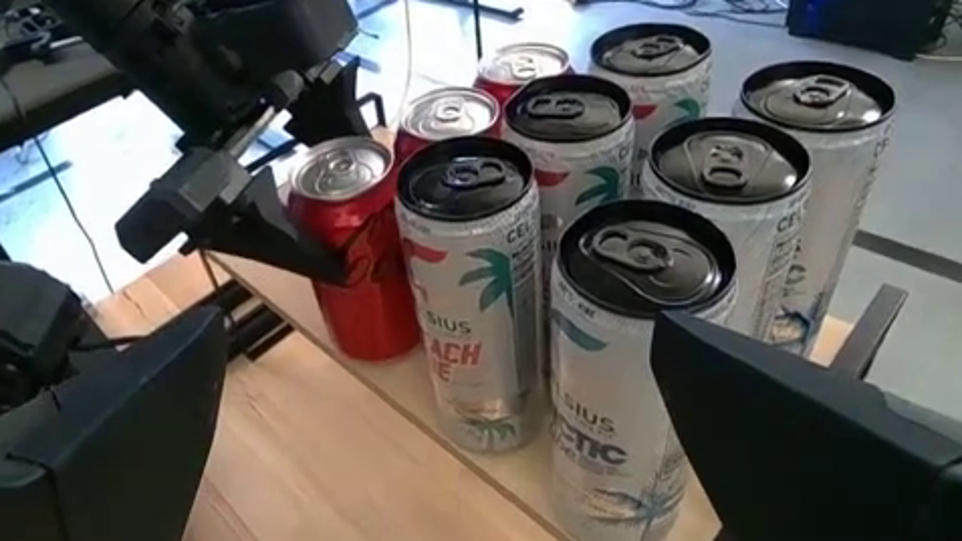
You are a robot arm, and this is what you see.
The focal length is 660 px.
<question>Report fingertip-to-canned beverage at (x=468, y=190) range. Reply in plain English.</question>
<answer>The distance separating the canned beverage at (x=468, y=190) from the fingertips is 14.6 cm.</answer>
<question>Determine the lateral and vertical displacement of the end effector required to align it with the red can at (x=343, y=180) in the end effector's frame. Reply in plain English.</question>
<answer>To line the gripper up with the red can at (x=343, y=180) in its own frame, it should move 3.7 cm left and 4.1 cm down.</answer>
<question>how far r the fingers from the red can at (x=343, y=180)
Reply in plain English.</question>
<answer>The Euclidean distance from the gripper fingertips to the red can at (x=343, y=180) is 22.7 cm.</answer>
